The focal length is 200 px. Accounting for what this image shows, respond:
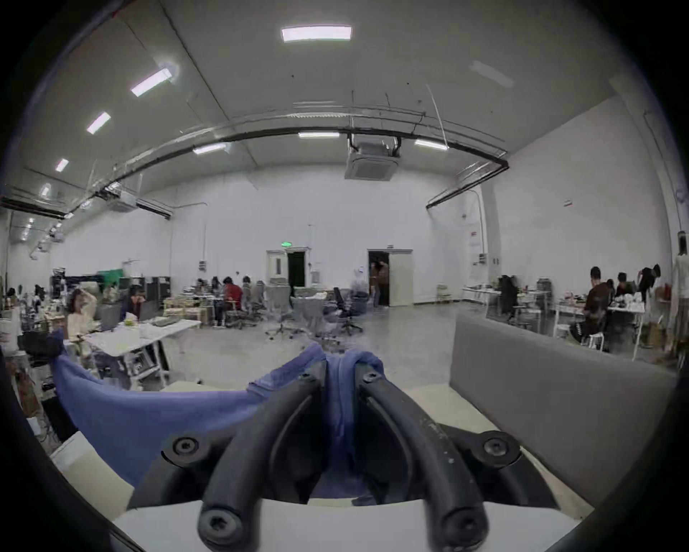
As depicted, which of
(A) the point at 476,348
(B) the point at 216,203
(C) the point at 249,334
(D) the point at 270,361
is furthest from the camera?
(B) the point at 216,203

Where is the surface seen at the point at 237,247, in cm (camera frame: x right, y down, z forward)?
(-338.9, -92.2, 586.3)

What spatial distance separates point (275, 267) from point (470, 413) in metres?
6.01

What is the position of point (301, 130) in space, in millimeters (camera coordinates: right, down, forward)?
(-729, -2506, 2879)

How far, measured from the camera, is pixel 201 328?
4290mm

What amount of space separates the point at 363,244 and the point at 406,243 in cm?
140.8

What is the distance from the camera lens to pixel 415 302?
6.35 metres

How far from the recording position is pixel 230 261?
5.87m

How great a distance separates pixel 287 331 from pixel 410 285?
413.9 cm

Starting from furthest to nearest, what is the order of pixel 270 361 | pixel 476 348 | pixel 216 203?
pixel 216 203, pixel 270 361, pixel 476 348

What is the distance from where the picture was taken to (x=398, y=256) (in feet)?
20.69

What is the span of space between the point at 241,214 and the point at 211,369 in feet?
16.42

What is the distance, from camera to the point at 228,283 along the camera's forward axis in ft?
14.91

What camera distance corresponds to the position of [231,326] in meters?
4.52

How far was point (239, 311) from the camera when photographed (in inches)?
177.68

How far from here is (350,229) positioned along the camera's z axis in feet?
19.92

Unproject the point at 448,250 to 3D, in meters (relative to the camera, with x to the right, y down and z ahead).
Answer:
(3.538, -0.890, 6.323)

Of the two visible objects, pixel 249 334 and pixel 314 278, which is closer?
pixel 249 334

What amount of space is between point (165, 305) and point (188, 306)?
0.73 m

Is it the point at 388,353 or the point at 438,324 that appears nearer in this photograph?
the point at 388,353

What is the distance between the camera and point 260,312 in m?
5.05

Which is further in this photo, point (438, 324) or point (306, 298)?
point (438, 324)

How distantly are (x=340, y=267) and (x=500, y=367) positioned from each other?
5549 millimetres
